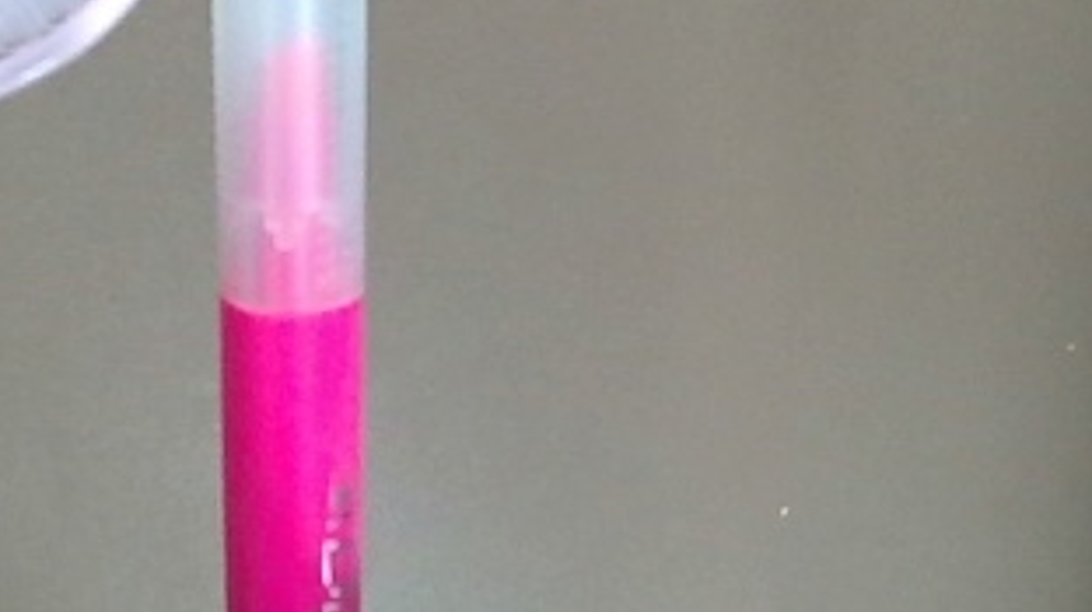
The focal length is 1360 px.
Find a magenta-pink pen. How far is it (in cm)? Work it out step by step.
Location: (288, 8)
Opposite edges: (225, 508), (362, 508)
Size in pixels = 362 − 225 = 137 px
Real size ≈ 1.4 cm
Depth = focal length × real size ÷ size in pixels = 1360 × 1.4 ÷ 137 = 13.9 cm
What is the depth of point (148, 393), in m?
0.33
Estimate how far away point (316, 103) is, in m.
0.13
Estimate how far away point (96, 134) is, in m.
0.30
